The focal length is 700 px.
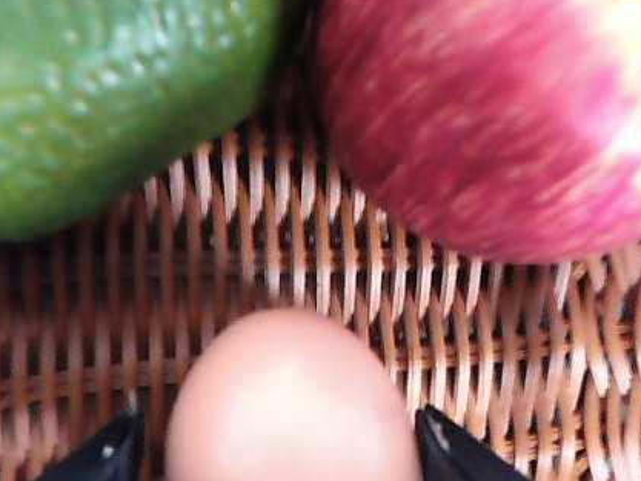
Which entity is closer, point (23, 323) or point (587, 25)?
point (587, 25)

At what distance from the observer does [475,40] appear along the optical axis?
0.268ft

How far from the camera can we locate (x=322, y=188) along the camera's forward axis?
0.477 ft

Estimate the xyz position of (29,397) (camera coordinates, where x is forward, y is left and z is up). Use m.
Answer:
(0.134, 0.057, -0.031)

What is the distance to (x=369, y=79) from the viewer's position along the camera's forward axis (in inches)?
3.70

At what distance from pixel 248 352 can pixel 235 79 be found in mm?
43

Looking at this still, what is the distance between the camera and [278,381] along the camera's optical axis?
0.108m

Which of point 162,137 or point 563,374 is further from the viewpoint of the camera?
point 563,374

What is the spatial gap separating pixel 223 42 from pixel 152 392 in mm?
73

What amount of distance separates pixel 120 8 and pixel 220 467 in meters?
0.066

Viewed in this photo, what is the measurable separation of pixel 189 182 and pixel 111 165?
41 mm

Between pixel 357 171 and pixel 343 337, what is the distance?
28mm

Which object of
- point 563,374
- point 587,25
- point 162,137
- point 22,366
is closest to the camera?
point 587,25

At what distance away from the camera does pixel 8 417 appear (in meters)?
0.135

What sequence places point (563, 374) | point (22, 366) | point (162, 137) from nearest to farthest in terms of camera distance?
point (162, 137)
point (22, 366)
point (563, 374)

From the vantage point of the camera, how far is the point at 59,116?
89 mm

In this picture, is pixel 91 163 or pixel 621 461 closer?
pixel 91 163

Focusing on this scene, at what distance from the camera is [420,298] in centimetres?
14.8

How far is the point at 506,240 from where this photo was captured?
0.100 m

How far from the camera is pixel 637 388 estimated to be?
5.64 inches

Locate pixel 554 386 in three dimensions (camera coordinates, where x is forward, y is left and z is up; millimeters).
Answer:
(152, -50, -31)

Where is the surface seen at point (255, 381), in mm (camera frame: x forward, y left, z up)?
(108, 10, -22)
